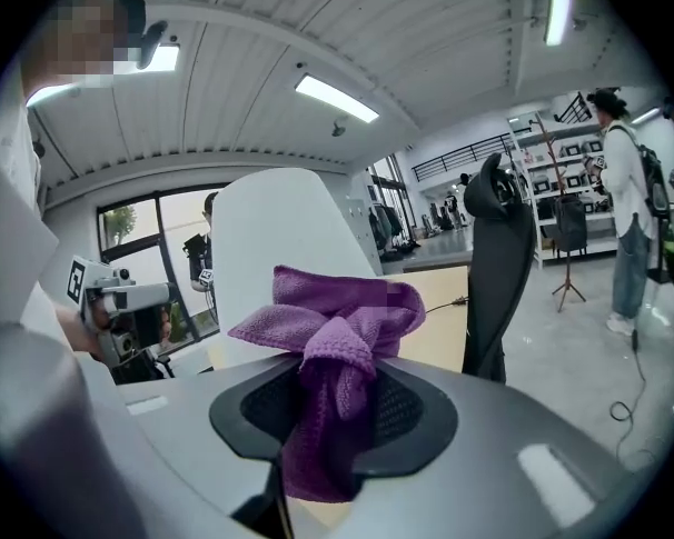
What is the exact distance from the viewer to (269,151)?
7.626 ft

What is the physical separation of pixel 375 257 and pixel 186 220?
3.320 m

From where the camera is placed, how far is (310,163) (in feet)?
9.649

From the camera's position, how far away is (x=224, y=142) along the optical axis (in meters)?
1.696

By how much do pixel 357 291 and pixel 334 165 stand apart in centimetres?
401.8

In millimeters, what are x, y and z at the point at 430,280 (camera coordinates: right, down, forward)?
(446, 52, 736)

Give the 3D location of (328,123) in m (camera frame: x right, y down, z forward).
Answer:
(-0.120, -2.231, 2.088)

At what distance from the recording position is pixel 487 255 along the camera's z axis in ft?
1.298

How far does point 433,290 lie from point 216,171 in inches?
114.83

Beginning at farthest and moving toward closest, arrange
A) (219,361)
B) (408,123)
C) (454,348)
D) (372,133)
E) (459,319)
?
(372,133) > (408,123) > (219,361) > (459,319) > (454,348)

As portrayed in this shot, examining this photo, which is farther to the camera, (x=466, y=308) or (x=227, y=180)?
(x=227, y=180)

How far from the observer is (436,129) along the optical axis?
2255mm

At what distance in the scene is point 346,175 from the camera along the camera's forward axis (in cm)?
373.0

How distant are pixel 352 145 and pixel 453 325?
359.2 cm

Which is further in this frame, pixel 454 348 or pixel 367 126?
pixel 367 126

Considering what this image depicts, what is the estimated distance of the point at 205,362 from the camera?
159.7 cm

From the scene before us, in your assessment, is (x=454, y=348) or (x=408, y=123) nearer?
(x=454, y=348)

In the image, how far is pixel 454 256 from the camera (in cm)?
273.0

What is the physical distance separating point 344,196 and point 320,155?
1018 mm

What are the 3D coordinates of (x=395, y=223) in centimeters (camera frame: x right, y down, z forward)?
(146.8, -114.7, 401.6)

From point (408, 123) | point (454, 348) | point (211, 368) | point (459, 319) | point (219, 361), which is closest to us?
point (454, 348)

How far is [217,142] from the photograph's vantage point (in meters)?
1.638

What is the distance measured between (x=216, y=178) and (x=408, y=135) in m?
3.470
